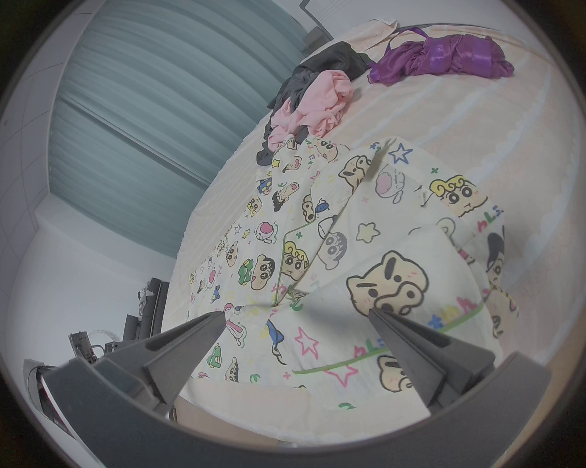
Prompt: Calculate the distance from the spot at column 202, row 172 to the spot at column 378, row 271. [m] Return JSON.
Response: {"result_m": 1.818}

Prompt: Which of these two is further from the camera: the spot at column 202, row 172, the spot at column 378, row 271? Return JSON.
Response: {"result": "spot at column 202, row 172"}

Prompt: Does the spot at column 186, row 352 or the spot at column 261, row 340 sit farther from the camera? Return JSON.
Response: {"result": "spot at column 261, row 340"}

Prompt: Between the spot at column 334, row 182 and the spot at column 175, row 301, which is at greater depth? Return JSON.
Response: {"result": "spot at column 175, row 301"}

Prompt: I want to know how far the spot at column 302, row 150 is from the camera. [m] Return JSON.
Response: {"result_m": 0.258}

